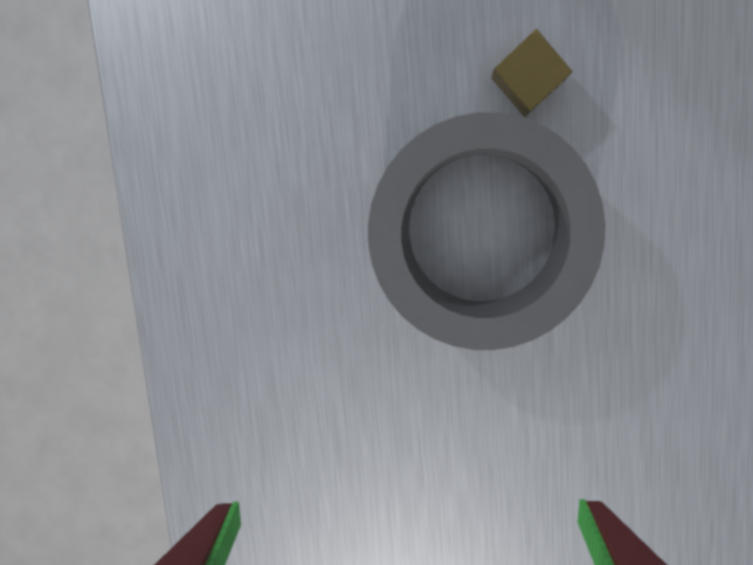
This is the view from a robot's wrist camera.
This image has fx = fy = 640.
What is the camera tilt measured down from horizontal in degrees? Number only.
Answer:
79
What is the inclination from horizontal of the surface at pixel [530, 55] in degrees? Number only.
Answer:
0
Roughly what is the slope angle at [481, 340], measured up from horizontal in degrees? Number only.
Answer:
0
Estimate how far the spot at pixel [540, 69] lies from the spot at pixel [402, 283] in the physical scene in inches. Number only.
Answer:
5
